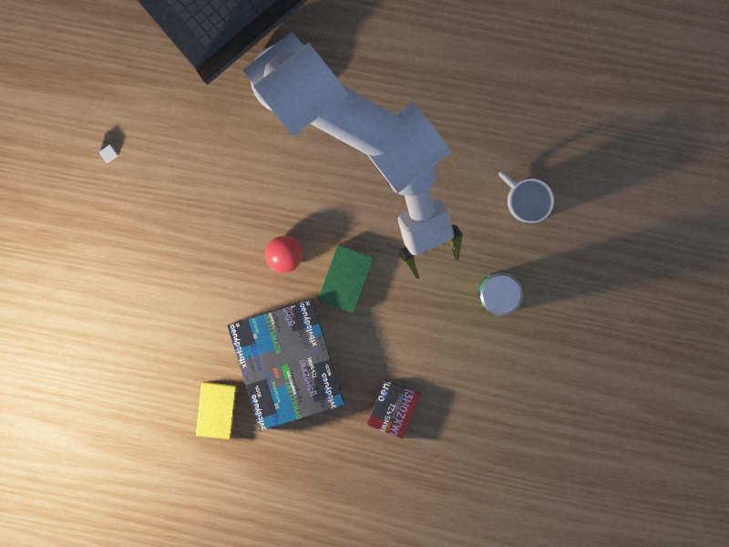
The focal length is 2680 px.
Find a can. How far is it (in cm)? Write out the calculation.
Pixel: (500, 294)
Opposite edges: (480, 283), (520, 303)
Apparent size = sqrt((520 - 480)^2 + (303 - 283)^2) = 45 px
Real size ≈ 7.8 cm
Distance from the camera = focal length * real size / apparent size = 2680 * 7.8 / 45 = 464.5 cm
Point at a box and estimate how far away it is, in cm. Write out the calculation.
Pixel: (393, 408)
Opposite edges: (384, 431), (402, 387)
Apparent size = sqrt((402 - 384)^2 + (431 - 387)^2) = 48 px
Real size ≈ 8.6 cm
Distance from the camera = focal length * real size / apparent size = 2680 * 8.6 / 48 = 480.2 cm
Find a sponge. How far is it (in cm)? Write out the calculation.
Pixel: (345, 278)
Opposite edges: (335, 306), (355, 251)
Apparent size = sqrt((355 - 335)^2 + (306 - 251)^2) = 59 px
Real size ≈ 10.6 cm
Distance from the camera = focal length * real size / apparent size = 2680 * 10.6 / 59 = 481.5 cm
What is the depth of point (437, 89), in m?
4.800
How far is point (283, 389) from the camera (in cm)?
476.0
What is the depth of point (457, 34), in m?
4.797
